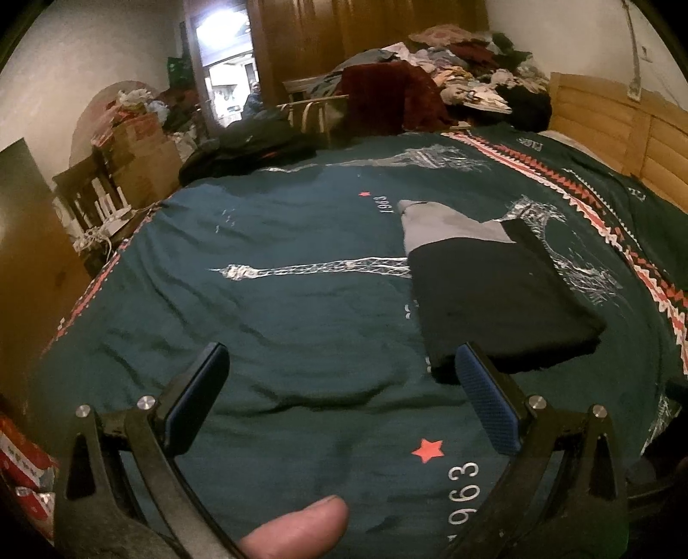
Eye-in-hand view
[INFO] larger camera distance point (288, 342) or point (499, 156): point (499, 156)
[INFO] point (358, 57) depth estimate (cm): 128.6
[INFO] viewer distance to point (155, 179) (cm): 128.3
